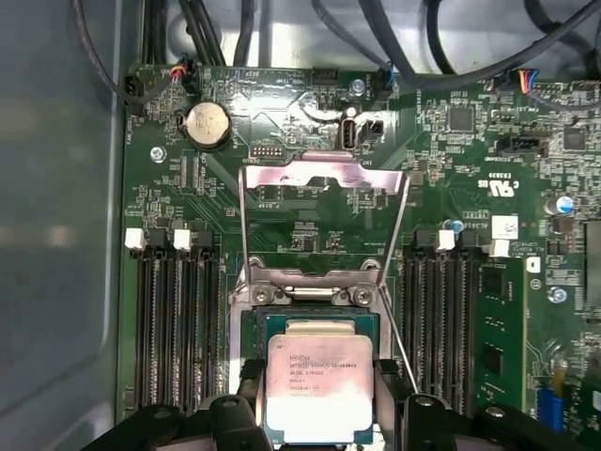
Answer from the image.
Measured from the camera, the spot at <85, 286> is 15 centimeters away.
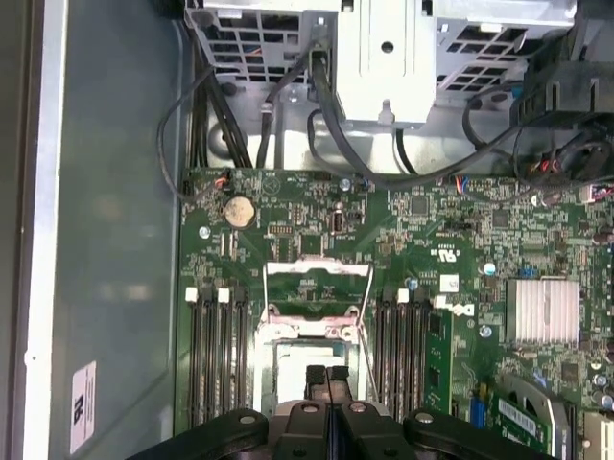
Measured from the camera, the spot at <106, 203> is 15 centimeters away.
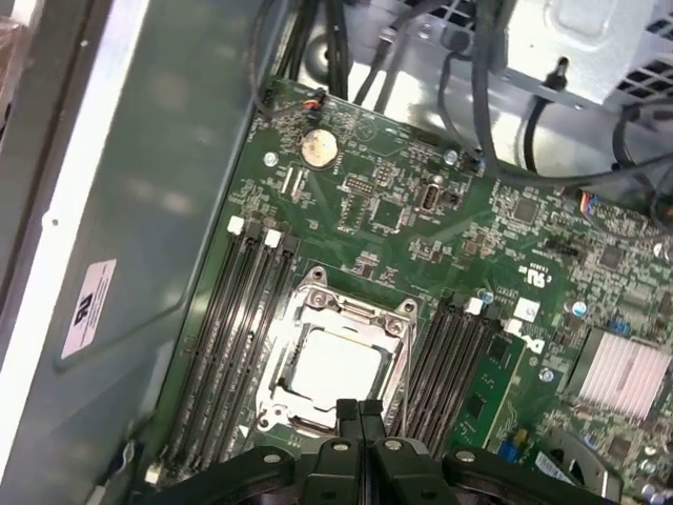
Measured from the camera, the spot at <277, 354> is 24 centimeters away.
